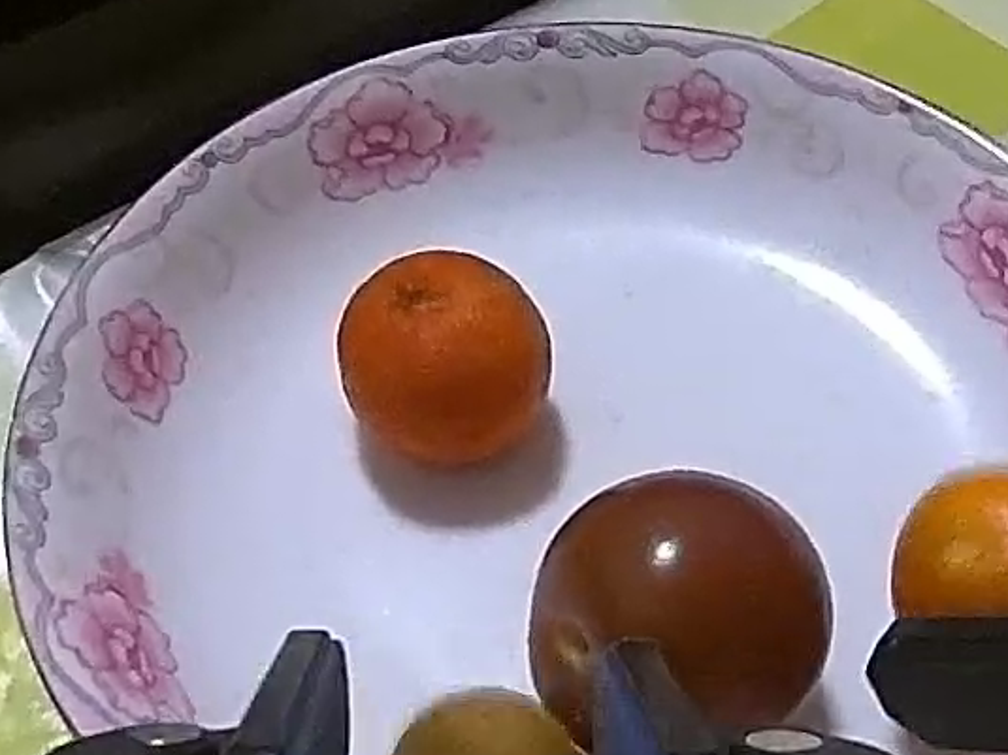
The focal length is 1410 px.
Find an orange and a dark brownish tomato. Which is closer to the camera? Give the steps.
Orange: at (436, 339), depth ≈ 21.5 cm
Dark brownish tomato: at (707, 569), depth ≈ 17.3 cm
Comparison: 17.3 < 21.5
Closer: dark brownish tomato
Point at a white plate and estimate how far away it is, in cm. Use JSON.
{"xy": [792, 281], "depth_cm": 25.3}
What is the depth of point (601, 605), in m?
0.175
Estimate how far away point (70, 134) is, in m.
0.262
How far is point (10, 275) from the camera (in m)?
0.254
